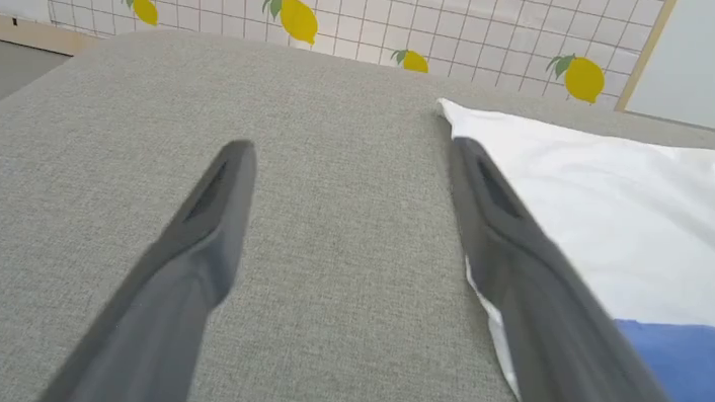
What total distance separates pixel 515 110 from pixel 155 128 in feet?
1.05

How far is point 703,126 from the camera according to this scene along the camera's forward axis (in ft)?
3.86

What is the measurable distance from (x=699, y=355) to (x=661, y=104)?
1099 millimetres

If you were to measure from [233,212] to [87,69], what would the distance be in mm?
417

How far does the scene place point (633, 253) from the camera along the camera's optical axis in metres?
0.32

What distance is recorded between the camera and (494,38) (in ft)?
3.12

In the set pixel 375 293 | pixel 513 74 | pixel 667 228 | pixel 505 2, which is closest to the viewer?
pixel 375 293

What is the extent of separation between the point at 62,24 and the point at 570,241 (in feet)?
3.83

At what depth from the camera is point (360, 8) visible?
0.95 meters

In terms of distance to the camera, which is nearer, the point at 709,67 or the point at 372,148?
the point at 372,148

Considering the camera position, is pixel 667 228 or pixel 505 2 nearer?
pixel 667 228

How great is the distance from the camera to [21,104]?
37.8cm

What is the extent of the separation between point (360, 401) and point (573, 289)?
18.2 centimetres

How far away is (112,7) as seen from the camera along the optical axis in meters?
1.01

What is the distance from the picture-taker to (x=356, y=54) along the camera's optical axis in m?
1.00

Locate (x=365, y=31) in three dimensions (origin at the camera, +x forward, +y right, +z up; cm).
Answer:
(97.6, 1.6, 34.4)

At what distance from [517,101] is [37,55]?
44.14 inches

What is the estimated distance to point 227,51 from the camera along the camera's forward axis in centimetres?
48.2

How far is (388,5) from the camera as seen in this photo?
93.6 centimetres

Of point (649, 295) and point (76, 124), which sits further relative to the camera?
point (76, 124)

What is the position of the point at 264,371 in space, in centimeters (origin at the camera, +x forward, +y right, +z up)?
(24.2, -4.3, -7.7)

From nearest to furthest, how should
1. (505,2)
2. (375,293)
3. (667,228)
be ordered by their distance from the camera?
(375,293), (667,228), (505,2)

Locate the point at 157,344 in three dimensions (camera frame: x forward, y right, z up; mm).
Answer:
(72, -28, -20)
